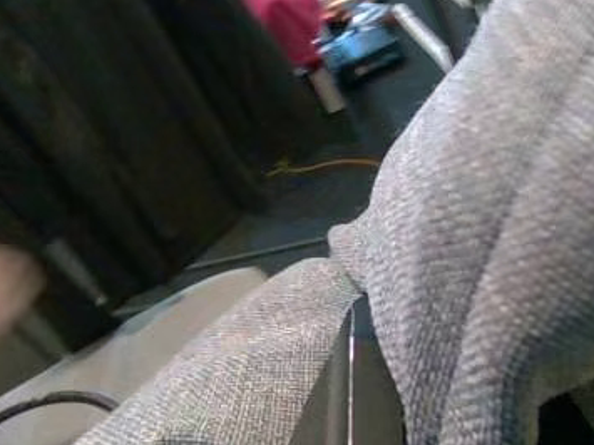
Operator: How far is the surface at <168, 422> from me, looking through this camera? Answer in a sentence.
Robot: The estimated depth of the surface at <168, 422> from the camera is 0.110 m.
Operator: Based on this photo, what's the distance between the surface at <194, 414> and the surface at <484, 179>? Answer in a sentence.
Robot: From the surface at <194, 414> to the surface at <484, 179> it is 0.067 m.
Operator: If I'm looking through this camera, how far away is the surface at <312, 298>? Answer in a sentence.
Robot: The depth of the surface at <312, 298> is 0.126 m.
